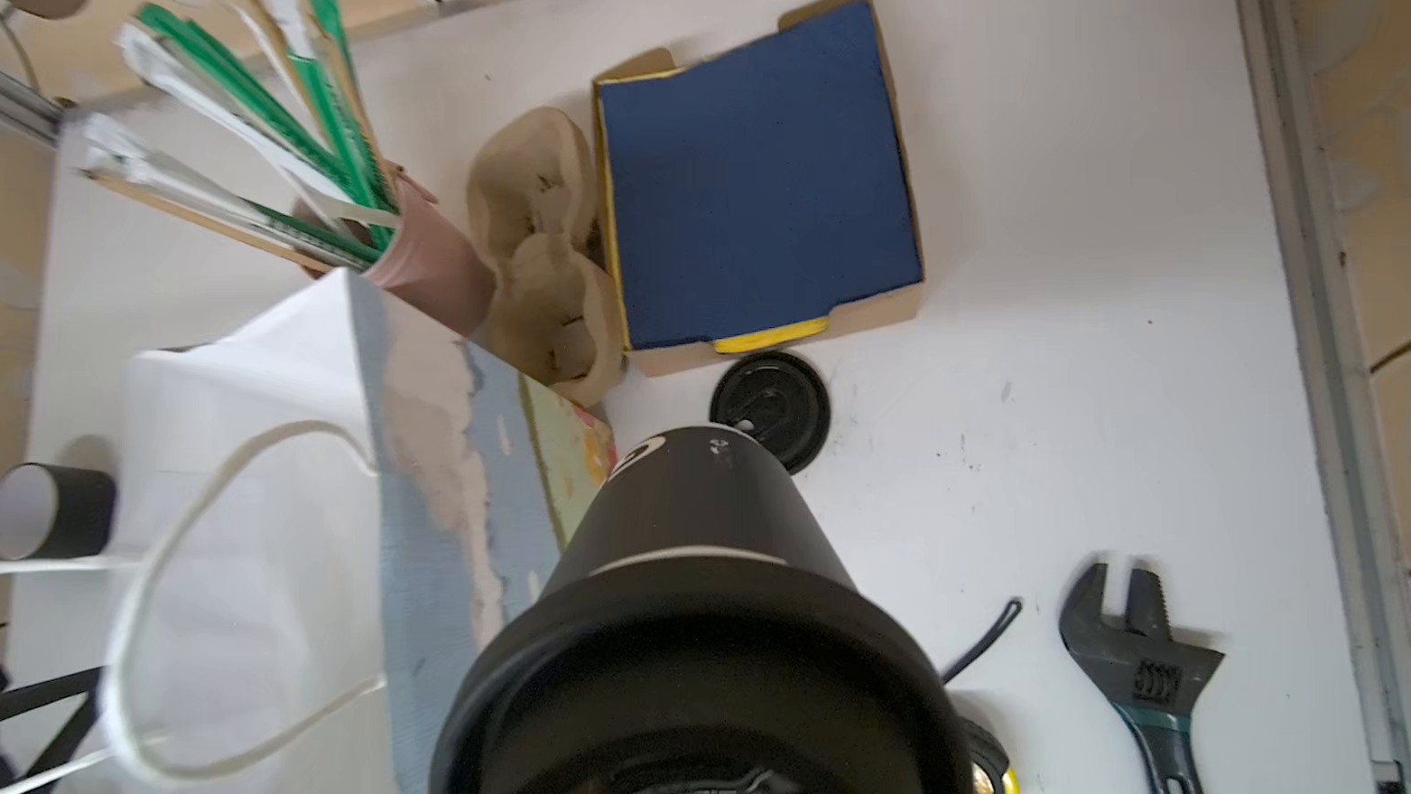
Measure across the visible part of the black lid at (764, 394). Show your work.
Actual span ≈ 8.3 cm
Opposite edges: (728, 371), (826, 435)
Span in pixels = √((826 - 728)² + (435 - 371)²) = 117 px
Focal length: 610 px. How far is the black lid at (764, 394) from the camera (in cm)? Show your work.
Depth = focal length · actual span / span in pixels = 610 · 8.3 / 117 = 43.3 cm
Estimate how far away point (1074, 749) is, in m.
0.380
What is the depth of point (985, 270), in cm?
42.8
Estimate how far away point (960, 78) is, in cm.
44.9
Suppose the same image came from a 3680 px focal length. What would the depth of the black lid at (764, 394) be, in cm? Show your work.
Depth = focal length · actual span / span in pixels = 3680 · 8.3 / 117 = 261.1 cm
